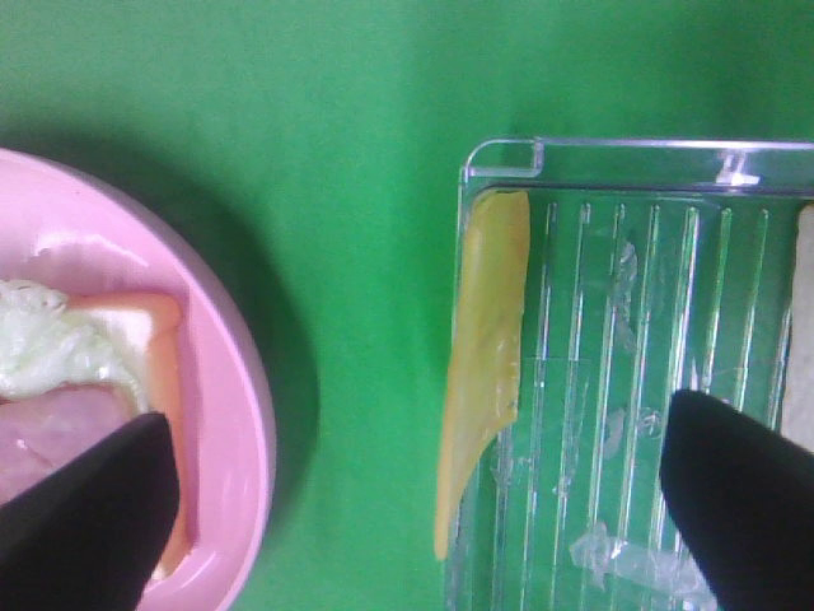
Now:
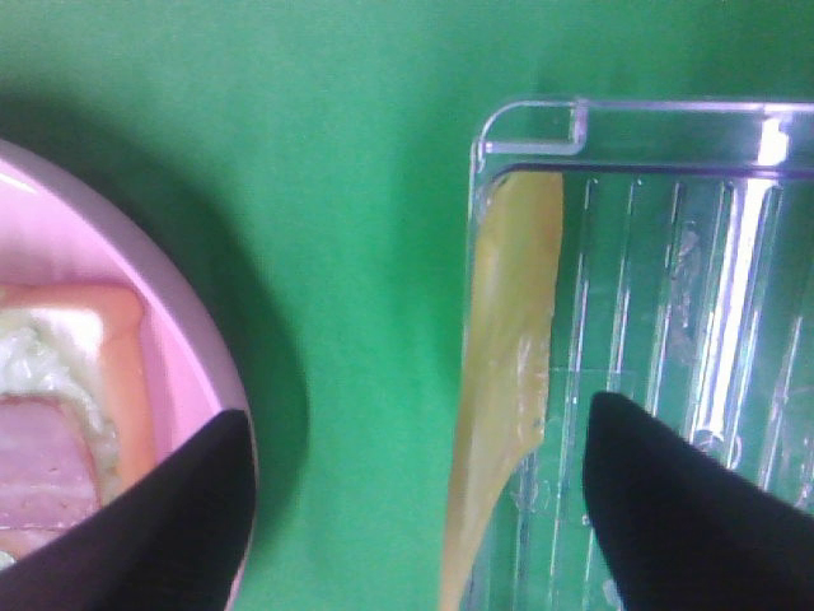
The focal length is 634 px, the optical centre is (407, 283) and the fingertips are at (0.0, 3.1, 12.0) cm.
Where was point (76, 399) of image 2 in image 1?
[127, 385]
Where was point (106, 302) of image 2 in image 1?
[154, 305]
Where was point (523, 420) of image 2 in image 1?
[500, 401]
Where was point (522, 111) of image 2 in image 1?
[495, 146]
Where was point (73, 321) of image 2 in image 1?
[126, 320]
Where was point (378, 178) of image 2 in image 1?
[382, 202]
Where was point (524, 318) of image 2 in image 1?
[500, 315]
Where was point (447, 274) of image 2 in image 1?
[438, 280]
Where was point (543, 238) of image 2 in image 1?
[514, 247]
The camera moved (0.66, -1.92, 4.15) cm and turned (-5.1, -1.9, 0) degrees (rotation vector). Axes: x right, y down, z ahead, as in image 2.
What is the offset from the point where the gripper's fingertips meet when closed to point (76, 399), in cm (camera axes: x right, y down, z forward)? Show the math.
Same point in image 1: (127, 385)
Lens distortion: small
With the camera's turn undone = (127, 385) rotated by (5.1, 1.9, 0) degrees = (154, 327)
Parallax in x = 154 - 76 = 78 px
Pixels from centre = 154 - 407 = -253 px
Depth = (focal length * move right - pixels from centre * move ahead) / parallax = (634 * 0.66 - (-253) * 4.15) / 78 = (418.44 - (-1049.95)) / 78 = 1468.39 / 78 = 18.8 cm
Right of the camera = (x - centre x) * depth / focal length = (76 - 407) * 18.8 / 634 = -9.8 cm
Down from the camera = (y - centre y) * depth / focal length = (399 - 283) * 18.8 / 634 = 3.4 cm
Offset = (right, down, depth) - fingertips = (-9.8, 3.4, 18.8) - (0.0, 3.1, 12.0) = (-9.8, 0.3, 6.8) cm
Between the fingers? no
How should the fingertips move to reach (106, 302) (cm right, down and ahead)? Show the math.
Same point in image 1: (154, 305)
Lens distortion: small
With the camera's turn undone = (154, 305) rotated by (5.1, 1.9, 0) degrees = (178, 249)
Parallax in x = 178 - 106 = 72 px
Pixels from centre = 178 - 407 = -229 px
Depth = (focal length * move right - pixels from centre * move ahead) / parallax = (634 * 0.66 - (-229) * 4.15) / 72 = (418.44 - (-950.35)) / 72 = 1368.79 / 72 = 19.0 cm
Right of the camera = (x - centre x) * depth / focal length = (106 - 407) * 19.0 / 634 = -9.0 cm
Down from the camera = (y - centre y) * depth / focal length = (302 - 283) * 19.0 / 634 = 0.6 cm
Offset = (right, down, depth) - fingertips = (-9.0, 0.6, 19.0) - (0.0, 3.1, 12.0) = (-9.0, -2.5, 7.0) cm
Between the fingers? no
